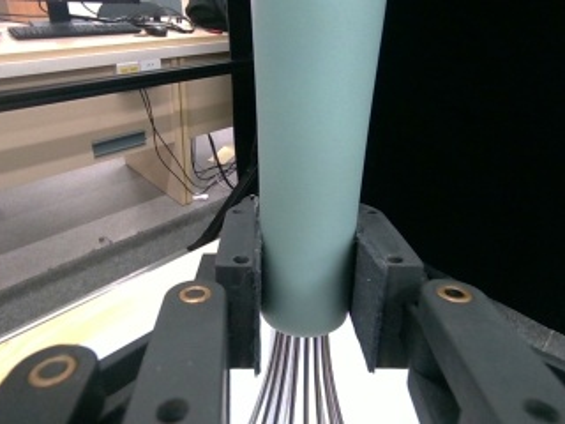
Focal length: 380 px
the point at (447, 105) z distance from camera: 75 centimeters
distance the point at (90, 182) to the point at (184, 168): 57 centimeters
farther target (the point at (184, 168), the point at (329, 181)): the point at (184, 168)
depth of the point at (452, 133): 77 centimeters
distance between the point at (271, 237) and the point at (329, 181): 2 centimeters
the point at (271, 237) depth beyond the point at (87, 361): 4 centimeters
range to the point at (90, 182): 188 centimeters
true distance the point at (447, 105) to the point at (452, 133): 6 centimeters
